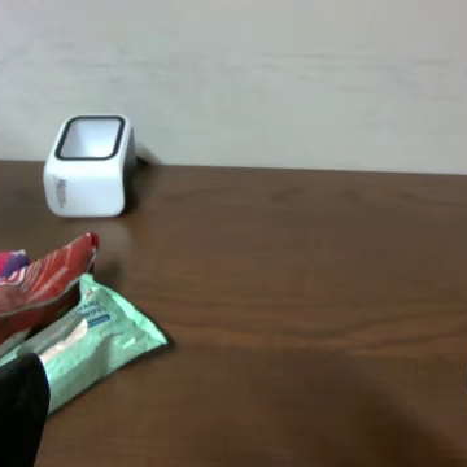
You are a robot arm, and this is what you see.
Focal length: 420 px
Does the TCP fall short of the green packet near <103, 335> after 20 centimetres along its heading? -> No
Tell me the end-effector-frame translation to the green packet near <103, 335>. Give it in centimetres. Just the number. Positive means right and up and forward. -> -9.6, -10.5, 15.0
